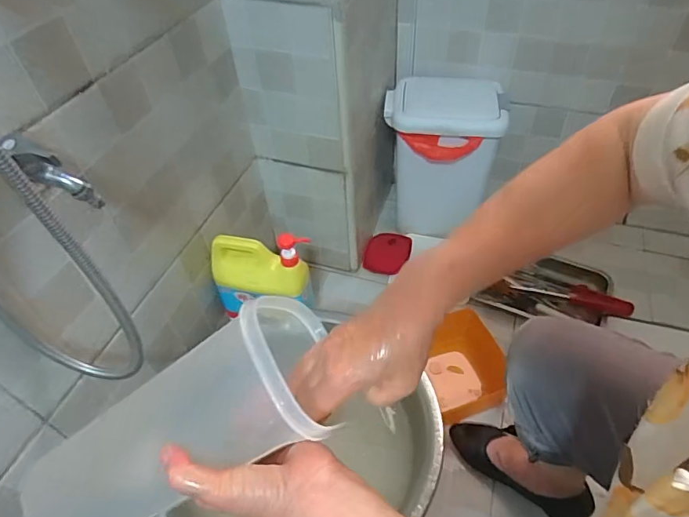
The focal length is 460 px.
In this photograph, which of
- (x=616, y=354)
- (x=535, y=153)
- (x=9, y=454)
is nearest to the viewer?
(x=616, y=354)

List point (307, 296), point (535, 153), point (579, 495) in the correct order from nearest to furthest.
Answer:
point (579, 495), point (307, 296), point (535, 153)

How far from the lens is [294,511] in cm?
30.5

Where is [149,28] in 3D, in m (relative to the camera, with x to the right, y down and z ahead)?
(-0.257, -0.304, 0.654)

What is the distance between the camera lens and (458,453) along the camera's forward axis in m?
0.828

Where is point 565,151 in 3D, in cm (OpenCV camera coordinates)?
(17.3, -8.3, 35.7)

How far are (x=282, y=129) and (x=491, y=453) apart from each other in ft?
2.329

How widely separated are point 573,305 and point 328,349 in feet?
2.709

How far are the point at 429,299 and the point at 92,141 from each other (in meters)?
0.482

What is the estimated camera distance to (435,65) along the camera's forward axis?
1066 millimetres

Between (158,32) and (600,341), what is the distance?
0.680m

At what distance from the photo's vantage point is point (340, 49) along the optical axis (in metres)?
0.771

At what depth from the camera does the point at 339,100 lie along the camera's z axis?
0.832 metres

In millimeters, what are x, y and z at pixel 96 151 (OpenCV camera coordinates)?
(-303, -131, 603)

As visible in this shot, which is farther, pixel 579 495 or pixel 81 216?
pixel 579 495

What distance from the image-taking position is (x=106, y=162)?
24.30 inches

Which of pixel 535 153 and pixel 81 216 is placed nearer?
pixel 81 216

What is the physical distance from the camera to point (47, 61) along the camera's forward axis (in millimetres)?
528

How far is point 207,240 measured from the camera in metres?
0.870

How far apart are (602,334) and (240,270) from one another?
24.21 inches

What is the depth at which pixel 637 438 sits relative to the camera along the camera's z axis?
301 millimetres

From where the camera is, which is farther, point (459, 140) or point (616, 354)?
point (459, 140)

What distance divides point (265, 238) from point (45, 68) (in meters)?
0.545
